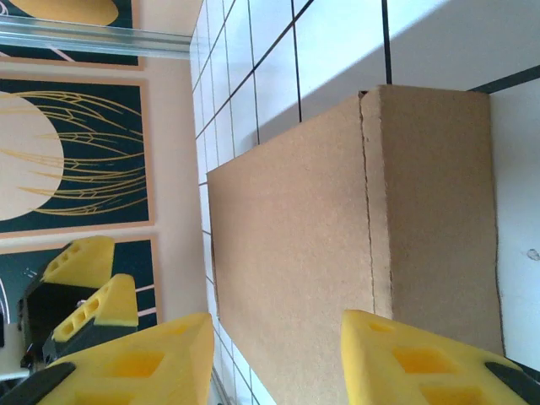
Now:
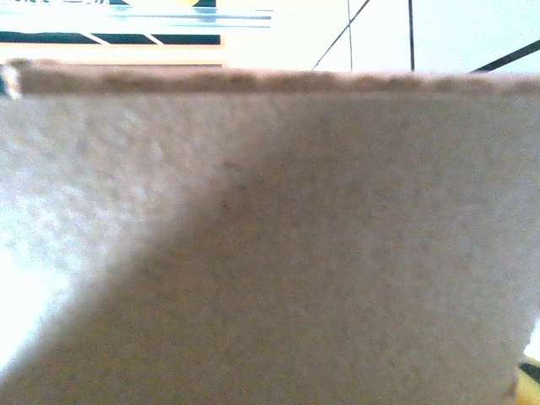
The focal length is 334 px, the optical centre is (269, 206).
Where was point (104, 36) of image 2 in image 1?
[2, 47]
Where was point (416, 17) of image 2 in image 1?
[301, 80]
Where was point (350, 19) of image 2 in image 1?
[254, 66]
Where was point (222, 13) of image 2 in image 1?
[139, 35]
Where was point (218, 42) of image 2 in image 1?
[135, 63]
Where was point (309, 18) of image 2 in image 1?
[221, 55]
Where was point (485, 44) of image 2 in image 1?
hidden
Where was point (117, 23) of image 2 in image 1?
[19, 35]
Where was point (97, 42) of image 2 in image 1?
out of view
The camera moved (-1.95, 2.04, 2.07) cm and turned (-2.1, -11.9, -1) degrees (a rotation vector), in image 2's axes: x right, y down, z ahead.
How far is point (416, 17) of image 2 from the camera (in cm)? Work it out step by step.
Match in image 1: (301, 80)
Lens distortion: small
Corrected for the turn = (301, 80) rotated by (2.1, 11.9, 1) degrees = (377, 61)
Shift in y = 61 - 17 = 44 px
Pixels from centre = 61 - 206 = -145 px
Depth = (focal length · move down - pixels from centre · move ahead) / shift = (334 · 2.04 - (-145) · 2.07) / 44 = (681.36 - (-300.15)) / 44 = 981.51 / 44 = 22.3 cm
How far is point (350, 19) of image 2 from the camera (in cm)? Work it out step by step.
Match in image 1: (254, 66)
Lens distortion: small
Corrected for the turn = (254, 66) rotated by (2.1, 11.9, 1) degrees = (327, 50)
Shift in y = 50 - 19 = 31 px
Pixels from centre = 50 - 206 = -156 px
Depth = (focal length · move down - pixels from centre · move ahead) / shift = (334 · 2.04 - (-156) · 2.07) / 31 = (681.36 - (-322.92)) / 31 = 1004.28 / 31 = 32.4 cm
